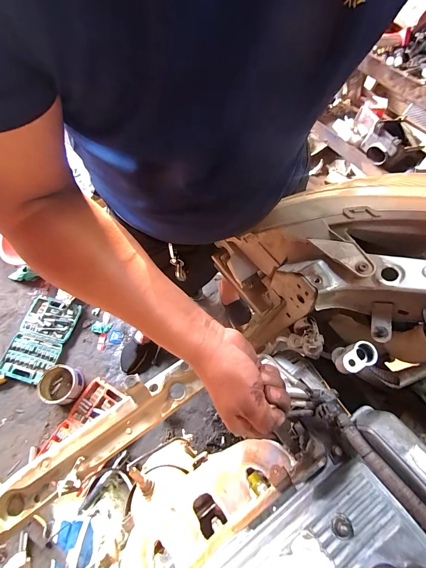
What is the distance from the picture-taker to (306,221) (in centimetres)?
41.4

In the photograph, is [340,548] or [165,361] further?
[165,361]

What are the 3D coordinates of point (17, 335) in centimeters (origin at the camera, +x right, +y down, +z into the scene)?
(-93.3, 24.6, 135.7)

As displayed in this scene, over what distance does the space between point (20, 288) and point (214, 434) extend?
1.216 m

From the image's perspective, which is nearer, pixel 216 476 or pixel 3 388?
pixel 216 476

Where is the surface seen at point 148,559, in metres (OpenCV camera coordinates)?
(-0.088, 0.378, 0.389)

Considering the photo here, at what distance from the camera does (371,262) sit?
342mm

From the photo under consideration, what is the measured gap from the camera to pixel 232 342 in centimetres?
31.6

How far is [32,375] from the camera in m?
1.275

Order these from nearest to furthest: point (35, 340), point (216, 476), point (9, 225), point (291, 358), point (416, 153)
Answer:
1. point (9, 225)
2. point (216, 476)
3. point (291, 358)
4. point (416, 153)
5. point (35, 340)

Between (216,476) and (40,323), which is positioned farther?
(40,323)

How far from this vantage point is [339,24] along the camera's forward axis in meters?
0.194

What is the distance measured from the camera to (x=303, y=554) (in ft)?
0.915

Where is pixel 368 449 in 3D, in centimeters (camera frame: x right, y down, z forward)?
(17.4, 18.6, 31.8)

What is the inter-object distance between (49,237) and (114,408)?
2.022ft

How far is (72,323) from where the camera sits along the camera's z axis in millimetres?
1381

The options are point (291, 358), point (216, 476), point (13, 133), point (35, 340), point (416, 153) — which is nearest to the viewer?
point (13, 133)

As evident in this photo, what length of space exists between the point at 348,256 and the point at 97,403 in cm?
121.7

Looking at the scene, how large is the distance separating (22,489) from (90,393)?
0.549 m

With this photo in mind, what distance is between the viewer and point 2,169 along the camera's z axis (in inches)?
9.19

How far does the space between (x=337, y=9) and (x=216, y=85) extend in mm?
90

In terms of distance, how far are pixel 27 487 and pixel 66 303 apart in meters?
0.869

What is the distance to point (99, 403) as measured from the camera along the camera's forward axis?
3.991 ft
